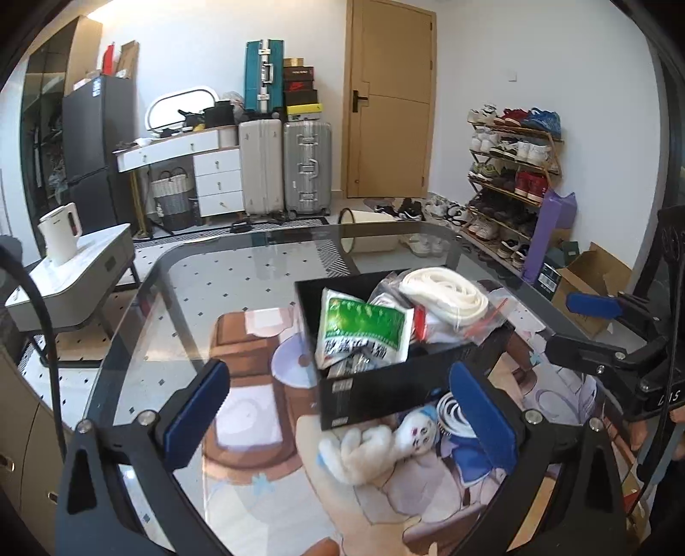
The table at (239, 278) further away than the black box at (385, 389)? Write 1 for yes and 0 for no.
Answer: 1
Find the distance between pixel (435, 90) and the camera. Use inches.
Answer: 77.4 in
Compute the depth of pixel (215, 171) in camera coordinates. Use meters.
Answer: 1.587 m
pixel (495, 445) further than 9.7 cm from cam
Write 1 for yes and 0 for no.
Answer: 0
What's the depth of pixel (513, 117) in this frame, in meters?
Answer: 1.111 m
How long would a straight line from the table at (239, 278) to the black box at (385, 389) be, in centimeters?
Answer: 30.5 cm
